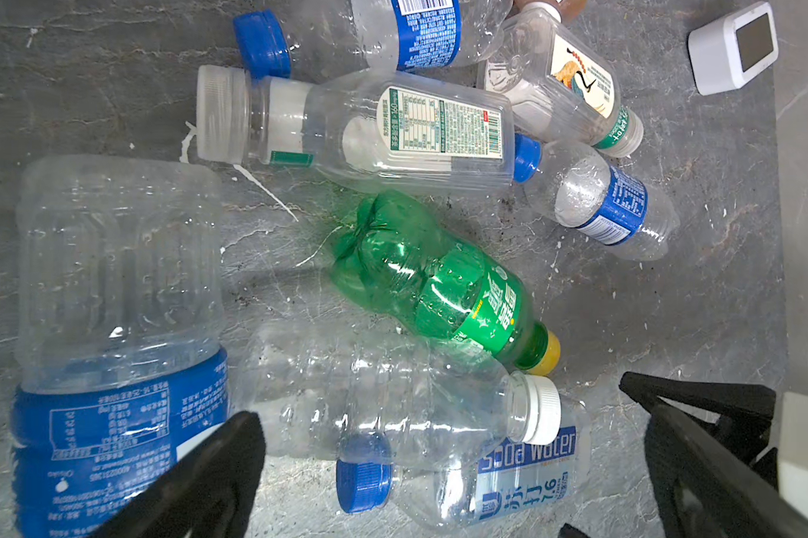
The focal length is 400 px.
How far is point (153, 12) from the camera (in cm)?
19.3
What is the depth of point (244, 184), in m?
0.21
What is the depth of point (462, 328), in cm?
21.2
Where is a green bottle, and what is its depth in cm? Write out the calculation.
Location: (437, 286)
Endpoints: (417, 333), (463, 240)
Apparent size = sqrt((463 - 417)**2 + (333 - 240)**2) = 104 px
Physical size ~ 5.3 cm
Depth = focal length * physical size / apparent size = 400 * 5.3 / 104 = 20.4 cm
